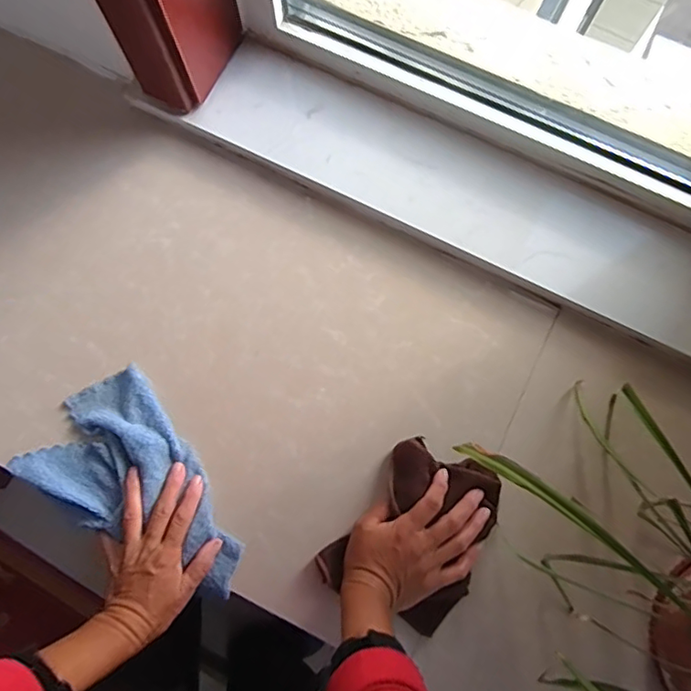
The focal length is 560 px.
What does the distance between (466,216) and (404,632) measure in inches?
17.75

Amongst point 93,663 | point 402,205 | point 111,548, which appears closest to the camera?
point 93,663

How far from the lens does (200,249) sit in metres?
0.650

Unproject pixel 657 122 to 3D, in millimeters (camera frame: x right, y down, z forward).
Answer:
(379, -271, 673)

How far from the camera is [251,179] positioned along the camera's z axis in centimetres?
66.9

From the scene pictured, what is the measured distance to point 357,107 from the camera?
66.1 centimetres

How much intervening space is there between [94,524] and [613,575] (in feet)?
1.785

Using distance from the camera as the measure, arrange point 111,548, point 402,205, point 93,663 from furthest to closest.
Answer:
point 402,205 > point 111,548 > point 93,663

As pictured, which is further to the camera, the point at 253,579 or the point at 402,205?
the point at 402,205

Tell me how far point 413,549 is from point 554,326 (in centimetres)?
28.7

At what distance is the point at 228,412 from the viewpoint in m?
0.615

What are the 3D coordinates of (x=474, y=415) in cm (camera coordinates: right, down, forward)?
(14.1, 7.6, 61.0)

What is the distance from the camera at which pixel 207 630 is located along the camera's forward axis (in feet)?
3.835

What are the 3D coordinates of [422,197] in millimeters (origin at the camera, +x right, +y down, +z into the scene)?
(90, -171, 644)

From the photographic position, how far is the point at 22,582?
124.3cm

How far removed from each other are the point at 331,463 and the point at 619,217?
16.57 inches

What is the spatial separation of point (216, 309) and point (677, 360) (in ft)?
1.708

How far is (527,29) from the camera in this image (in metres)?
0.720

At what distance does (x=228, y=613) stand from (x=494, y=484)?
848mm

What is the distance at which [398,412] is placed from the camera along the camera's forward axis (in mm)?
612

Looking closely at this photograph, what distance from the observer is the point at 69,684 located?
45.6 centimetres

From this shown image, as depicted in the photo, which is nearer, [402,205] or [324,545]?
[324,545]

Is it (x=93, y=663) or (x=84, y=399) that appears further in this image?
(x=84, y=399)
